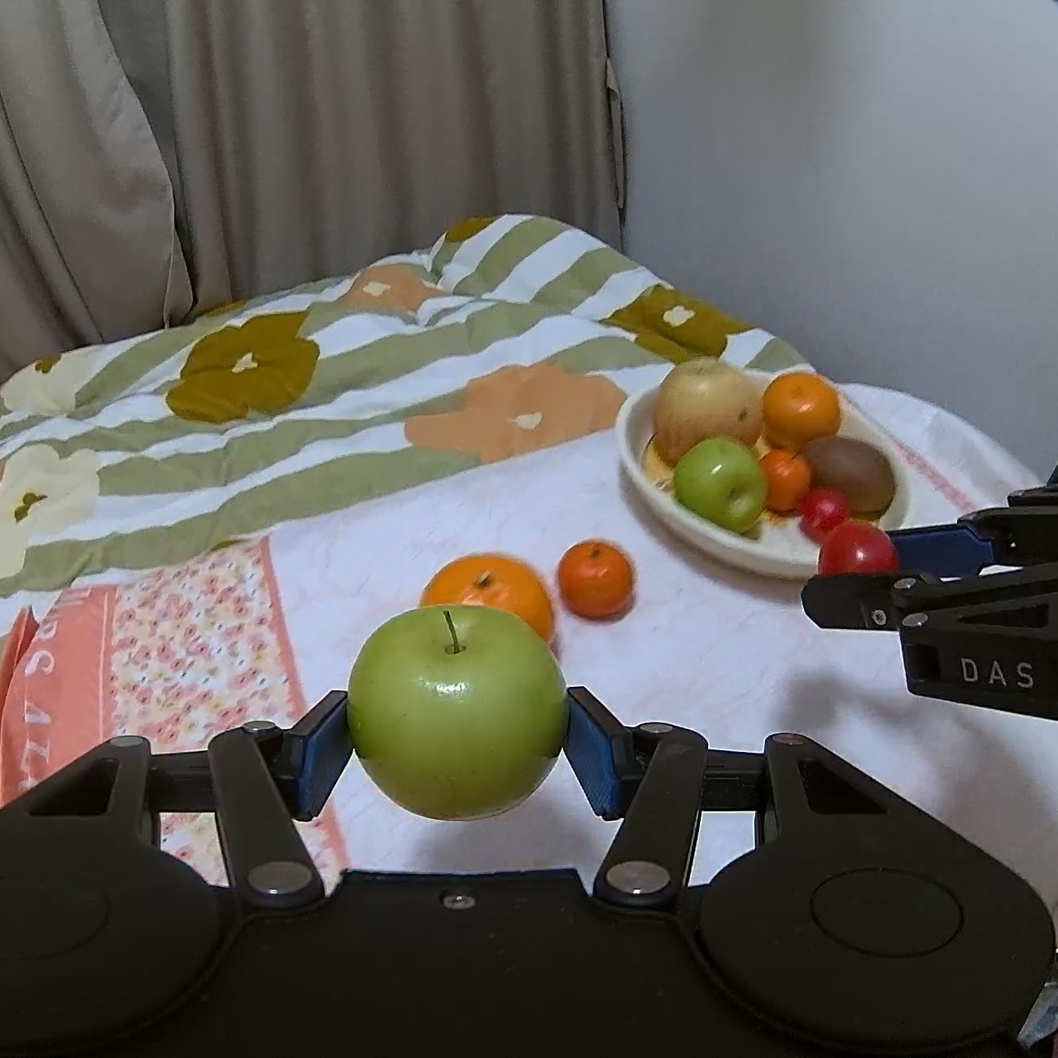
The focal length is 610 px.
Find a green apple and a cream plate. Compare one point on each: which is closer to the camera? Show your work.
Green apple: at (457, 699), depth ≈ 12.2 cm
Cream plate: at (778, 556), depth ≈ 27.0 cm
Compare the depths: 12.2 < 27.0
Closer to the camera: green apple
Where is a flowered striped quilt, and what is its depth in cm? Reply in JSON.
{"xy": [118, 461], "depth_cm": 74.8}
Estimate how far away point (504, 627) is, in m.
0.137
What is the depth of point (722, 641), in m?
0.281
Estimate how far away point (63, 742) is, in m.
0.265
